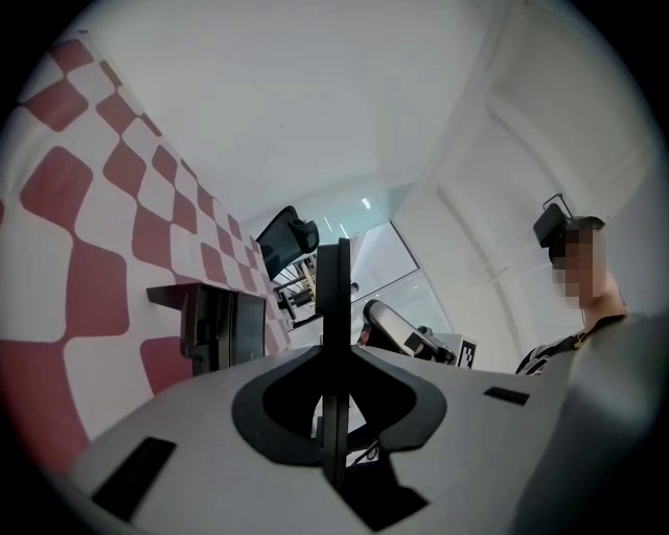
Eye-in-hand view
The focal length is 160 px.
Q1. Compare the depth of the point at (268, 281) and the point at (368, 164); which is closer to the camera? Answer in a sentence.
A1. The point at (268, 281) is nearer the lens.

Q2. Estimate the camera's range to the point at (381, 235). Tell me briefly.
A2. Estimated at 2528 mm.

Q3. how far away is the point at (213, 245) from the camera in this shot
Tell me briefly.
A3. Close to 291 mm.

Q4. how far away is the point at (213, 245) from the point at (381, 235)
Answer in a sentence.
A4. I get 2507 mm.

Q5. Next: the point at (274, 192) or the point at (353, 138), which is closer to the camera? Answer in a sentence.
A5. The nearer one is the point at (353, 138).

Q6. What depth would a depth sensor at the camera report for the point at (393, 209)? Tell me briefly.
A6. Estimated at 2012 mm.

Q7. Please give distance of the point at (368, 164) from the point at (353, 138). Tell me briefly.
A7. Just about 317 mm.

